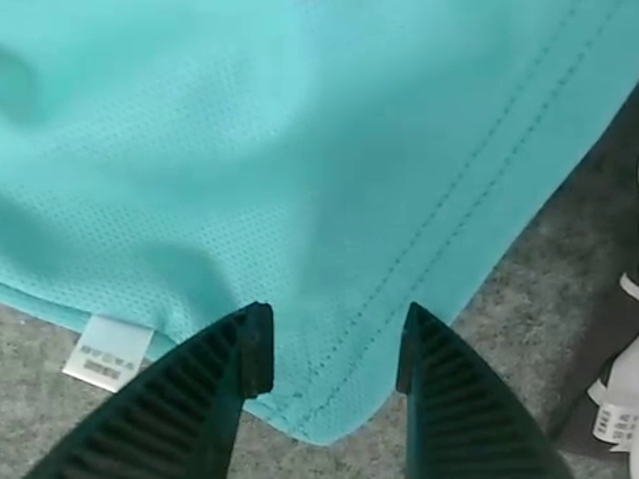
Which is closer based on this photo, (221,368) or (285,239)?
(221,368)

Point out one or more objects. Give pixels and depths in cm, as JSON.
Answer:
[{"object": "small label", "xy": [109, 351], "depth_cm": 14.9}]

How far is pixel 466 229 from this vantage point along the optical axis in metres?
0.141

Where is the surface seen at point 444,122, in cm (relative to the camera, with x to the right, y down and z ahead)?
(2.8, -2.6, 13.4)

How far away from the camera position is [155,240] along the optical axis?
14.3cm

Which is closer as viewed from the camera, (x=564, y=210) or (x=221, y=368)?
(x=221, y=368)

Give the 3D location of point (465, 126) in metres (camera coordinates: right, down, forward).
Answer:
(0.033, -0.025, 0.134)

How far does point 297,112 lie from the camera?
0.131 metres

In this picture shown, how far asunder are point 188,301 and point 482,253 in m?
0.072

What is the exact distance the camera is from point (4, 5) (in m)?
0.121

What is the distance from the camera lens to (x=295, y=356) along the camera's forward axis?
0.153 metres

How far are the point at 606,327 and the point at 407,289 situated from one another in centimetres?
5.5

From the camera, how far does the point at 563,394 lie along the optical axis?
0.166m

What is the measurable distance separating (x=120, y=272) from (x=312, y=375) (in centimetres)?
5.5

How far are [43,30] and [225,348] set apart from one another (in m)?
0.075

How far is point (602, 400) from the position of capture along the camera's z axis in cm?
15.6

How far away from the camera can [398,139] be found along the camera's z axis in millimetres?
134
